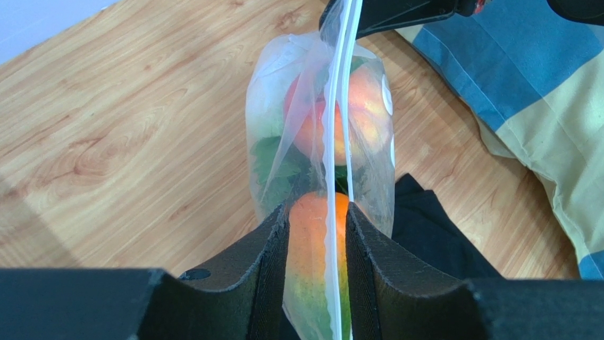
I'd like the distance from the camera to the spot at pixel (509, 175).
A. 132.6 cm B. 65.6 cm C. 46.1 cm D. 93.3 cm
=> C. 46.1 cm
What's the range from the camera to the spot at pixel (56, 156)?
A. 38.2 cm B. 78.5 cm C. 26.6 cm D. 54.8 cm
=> A. 38.2 cm
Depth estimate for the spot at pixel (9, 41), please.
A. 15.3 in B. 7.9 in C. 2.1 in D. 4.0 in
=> A. 15.3 in
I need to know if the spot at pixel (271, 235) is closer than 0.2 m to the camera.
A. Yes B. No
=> A. Yes
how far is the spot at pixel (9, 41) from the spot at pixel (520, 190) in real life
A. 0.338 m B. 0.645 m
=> B. 0.645 m
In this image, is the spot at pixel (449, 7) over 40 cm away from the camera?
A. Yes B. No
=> B. No
